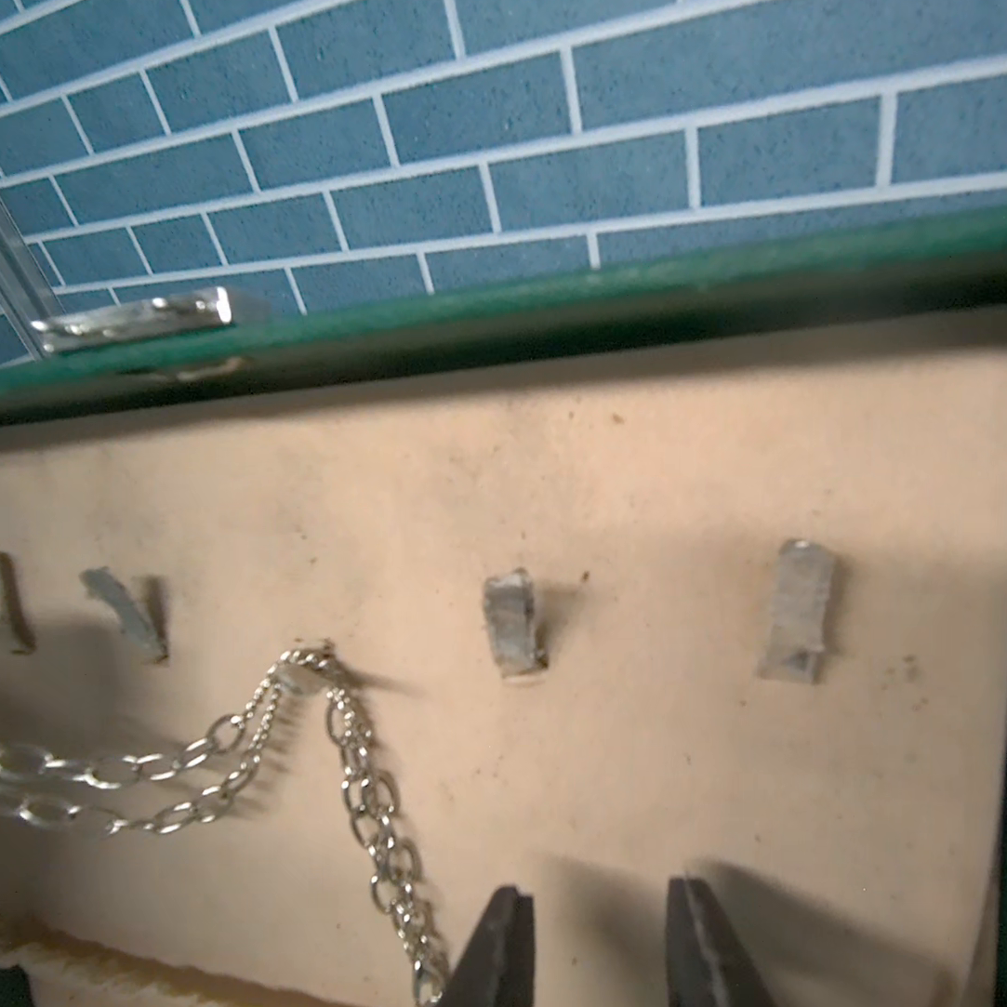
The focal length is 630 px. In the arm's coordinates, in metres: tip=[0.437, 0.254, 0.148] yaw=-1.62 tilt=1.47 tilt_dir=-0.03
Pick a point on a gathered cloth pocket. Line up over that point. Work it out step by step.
Gathered cloth pocket: pixel (165, 985)
Where the gripper would land: (611, 991)
Gap right in the image ≈ -0.107 m
Gap up in the image ≈ 0.018 m
Image right, in the arm's axes = (cos(yaw), sin(yaw)) = (cos(-1.62), sin(-1.62)) = (-0.049, -0.999)
Image up, in the arm's axes = (-sin(yaw), cos(yaw)) = (0.999, -0.049)
Move = gap right * image right + gap up * image up = -0.107 * (-0.049, -0.999) + 0.018 * (0.999, -0.049) = (0.023, 0.106) m
Goal = tip + move = (0.437, 0.254) + (0.023, 0.106) = (0.460, 0.360) m
Length of the move = sqrt(0.023^2 + 0.106^2) = 0.108 m
Lined up before the move (within 0.02 m)? 0.108 >= 0.02, so no
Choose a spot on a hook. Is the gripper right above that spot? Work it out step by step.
Hook: pixel (311, 663)
Where the gripper would land: (611, 991)
Gap right in the image ≈ -0.048 m
Gap up in the image ≈ 0.032 m
Image right, in the arm's axes = (cos(yaw), sin(yaw)) = (cos(-1.62), sin(-1.62)) = (-0.049, -0.999)
Image up, in the arm's axes = (-sin(yaw), cos(yaw)) = (0.999, -0.049)
Move = gap right * image right + gap up * image up = -0.048 * (-0.049, -0.999) + 0.032 * (0.999, -0.049) = (0.034, 0.046) m
Goal = tip + move = (0.437, 0.254) + (0.034, 0.046) = (0.471, 0.300) m
Length of the move = sqrt(0.034^2 + 0.046^2) = 0.057 m
Lined up (within 0.02 m)? 0.057 >= 0.02, so no
